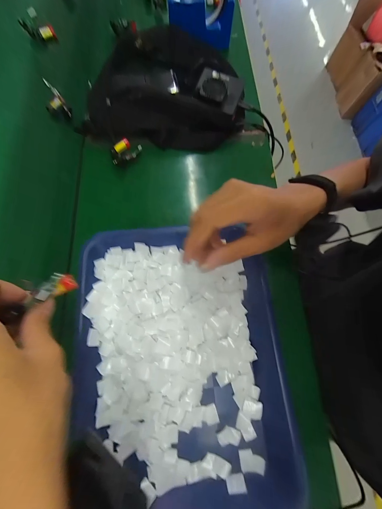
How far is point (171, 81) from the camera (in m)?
0.344
